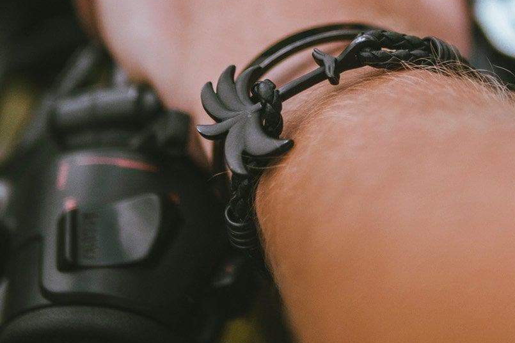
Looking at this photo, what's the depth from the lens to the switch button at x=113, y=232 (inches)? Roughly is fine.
9 inches.
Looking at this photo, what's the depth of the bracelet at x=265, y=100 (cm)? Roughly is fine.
23 centimetres.
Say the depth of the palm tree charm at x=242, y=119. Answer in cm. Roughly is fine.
23 centimetres.
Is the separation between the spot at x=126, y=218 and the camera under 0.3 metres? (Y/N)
Y.
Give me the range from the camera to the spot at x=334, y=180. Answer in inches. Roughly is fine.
8 inches.
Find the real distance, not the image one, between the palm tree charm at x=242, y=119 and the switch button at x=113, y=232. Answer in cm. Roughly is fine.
4 centimetres.
